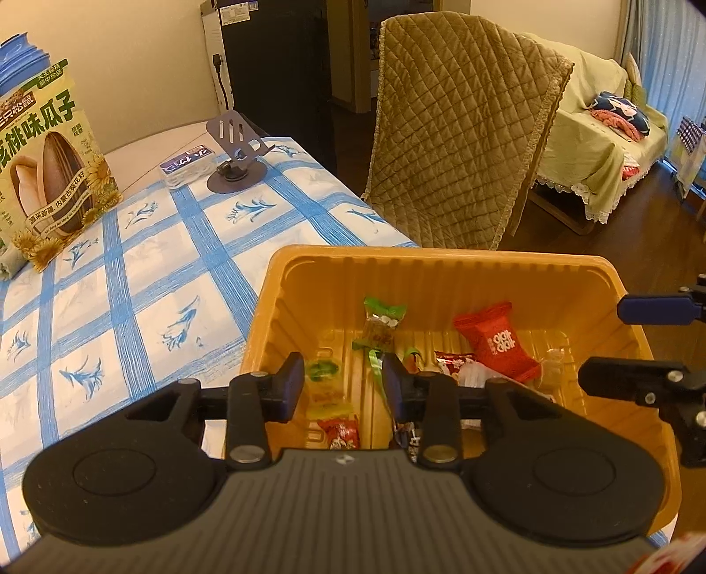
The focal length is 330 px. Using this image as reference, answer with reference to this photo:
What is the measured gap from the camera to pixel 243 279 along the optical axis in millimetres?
298

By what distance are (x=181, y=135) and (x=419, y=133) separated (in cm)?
51.4

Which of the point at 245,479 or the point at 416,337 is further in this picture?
the point at 416,337

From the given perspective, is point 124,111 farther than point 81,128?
Yes

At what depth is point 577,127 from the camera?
44.33 inches

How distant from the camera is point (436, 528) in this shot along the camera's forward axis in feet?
0.131

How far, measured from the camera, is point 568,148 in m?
1.232

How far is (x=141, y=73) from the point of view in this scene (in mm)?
735

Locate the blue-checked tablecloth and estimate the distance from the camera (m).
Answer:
(133, 274), 0.310 m

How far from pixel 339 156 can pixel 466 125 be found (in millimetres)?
1513

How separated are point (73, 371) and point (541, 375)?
0.407 metres

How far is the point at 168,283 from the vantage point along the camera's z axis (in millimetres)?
298

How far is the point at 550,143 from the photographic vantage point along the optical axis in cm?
130.8

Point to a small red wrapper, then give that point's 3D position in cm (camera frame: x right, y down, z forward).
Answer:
[340,433], at (-0.2, 9.4, 18.5)

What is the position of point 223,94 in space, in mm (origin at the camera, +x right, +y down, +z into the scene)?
(-347, -532, 799)

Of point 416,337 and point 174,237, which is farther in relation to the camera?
point 174,237

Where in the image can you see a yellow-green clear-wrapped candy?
(324, 389)

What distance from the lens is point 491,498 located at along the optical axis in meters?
0.044

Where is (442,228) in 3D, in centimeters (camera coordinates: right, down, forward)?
(23.8, -12.2, 77.2)

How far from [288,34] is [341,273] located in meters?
0.777
